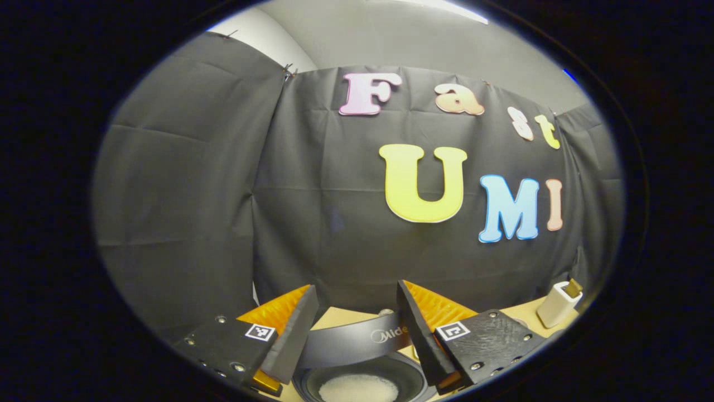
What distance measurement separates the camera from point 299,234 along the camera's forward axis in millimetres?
686

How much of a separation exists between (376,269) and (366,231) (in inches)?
6.98

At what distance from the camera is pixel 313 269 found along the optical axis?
67.8 cm

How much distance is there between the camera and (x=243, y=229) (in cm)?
63.2

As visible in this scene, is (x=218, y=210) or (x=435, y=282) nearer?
(x=218, y=210)

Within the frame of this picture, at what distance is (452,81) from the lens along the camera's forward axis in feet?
2.186

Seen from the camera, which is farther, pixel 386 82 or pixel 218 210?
pixel 386 82

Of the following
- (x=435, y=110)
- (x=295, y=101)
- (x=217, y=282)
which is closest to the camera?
(x=217, y=282)

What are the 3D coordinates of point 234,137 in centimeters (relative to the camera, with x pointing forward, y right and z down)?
(56.6, -51.4, -30.5)

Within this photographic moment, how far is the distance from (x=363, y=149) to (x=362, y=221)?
322 millimetres

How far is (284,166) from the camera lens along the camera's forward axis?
71.1 centimetres

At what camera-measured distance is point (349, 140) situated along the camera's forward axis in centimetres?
69.8

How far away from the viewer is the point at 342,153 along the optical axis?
27.37 inches

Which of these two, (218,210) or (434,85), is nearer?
(218,210)

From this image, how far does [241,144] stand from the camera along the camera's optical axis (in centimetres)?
60.7

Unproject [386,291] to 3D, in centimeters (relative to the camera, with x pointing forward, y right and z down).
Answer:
(62.7, 11.4, 40.4)

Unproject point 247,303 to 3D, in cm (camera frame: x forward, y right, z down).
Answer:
(57.3, -50.7, 52.7)

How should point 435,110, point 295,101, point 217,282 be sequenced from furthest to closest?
point 295,101, point 435,110, point 217,282

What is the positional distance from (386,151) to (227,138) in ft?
2.156

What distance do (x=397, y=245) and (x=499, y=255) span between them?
0.483 m

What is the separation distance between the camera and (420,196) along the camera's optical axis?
644 mm

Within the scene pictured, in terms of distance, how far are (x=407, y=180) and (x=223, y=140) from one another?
2.459 feet

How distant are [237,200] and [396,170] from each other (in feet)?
2.151
